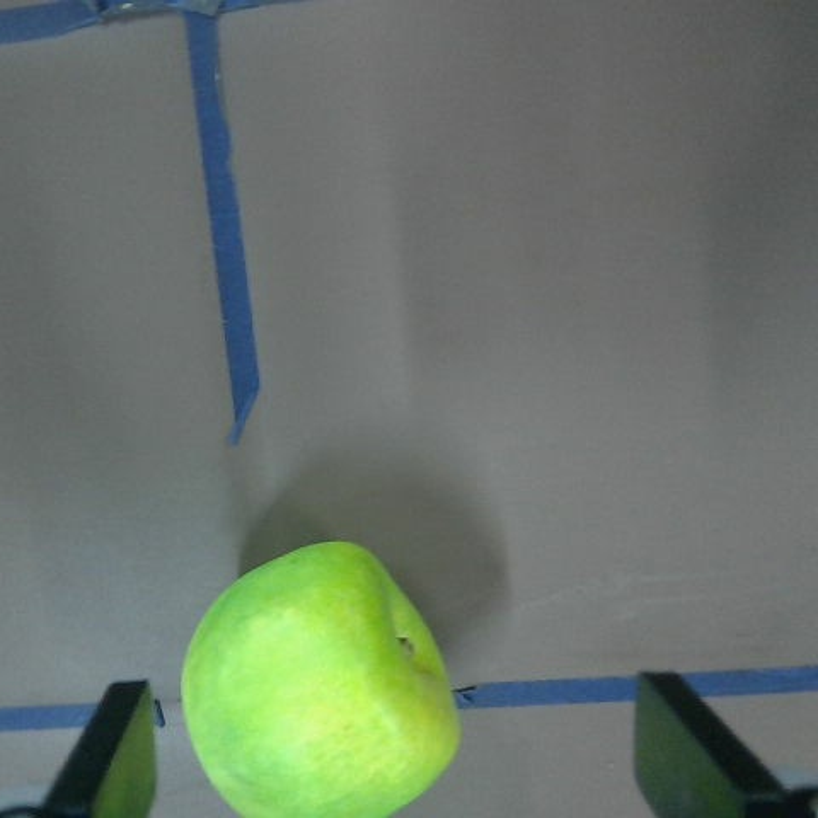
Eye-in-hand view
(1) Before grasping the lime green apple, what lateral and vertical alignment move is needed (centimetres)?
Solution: Left: 1.4 centimeters, down: 2.5 centimeters
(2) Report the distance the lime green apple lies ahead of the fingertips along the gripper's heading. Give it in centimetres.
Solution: Approx. 4.3 centimeters
